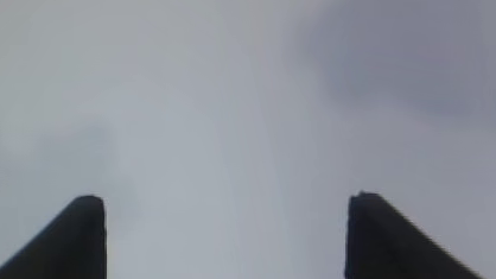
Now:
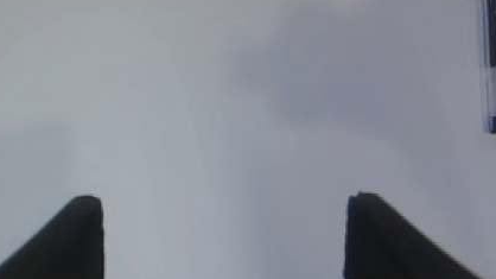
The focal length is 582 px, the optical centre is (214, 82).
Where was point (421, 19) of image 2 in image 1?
out of view
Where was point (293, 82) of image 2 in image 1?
[377, 36]
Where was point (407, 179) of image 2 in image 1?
out of view
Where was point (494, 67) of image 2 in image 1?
out of view
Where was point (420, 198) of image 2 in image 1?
out of view
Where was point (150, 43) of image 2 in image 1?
[231, 4]
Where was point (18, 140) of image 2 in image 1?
[111, 101]
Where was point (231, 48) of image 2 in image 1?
[313, 4]
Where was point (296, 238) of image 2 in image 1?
[384, 189]
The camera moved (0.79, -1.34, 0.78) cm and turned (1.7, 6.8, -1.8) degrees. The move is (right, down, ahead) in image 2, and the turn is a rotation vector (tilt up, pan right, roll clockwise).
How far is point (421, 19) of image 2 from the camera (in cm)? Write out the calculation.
Same point in image 1: out of view, so can't triangulate
Depth by eye: about 33.3 cm
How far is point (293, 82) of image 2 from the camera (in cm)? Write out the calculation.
Same point in image 1: (377, 36)
Lens distortion: small
Corrected for the turn = (377, 36) rotated by (-1.7, -6.8, 1.8) degrees = (305, 58)
Disparity in y = 58 - 82 = -24 px
Pixels from centre = 58 - 82 = -24 px
Depth = (focal length * move down - pixels from centre * move ahead) / disparity = (582 * (-1.34) - (-24) * 0.78) / (-24) = (-779.88 - (-18.72)) / (-24) = -761.16 / (-24) = 31.7 cm
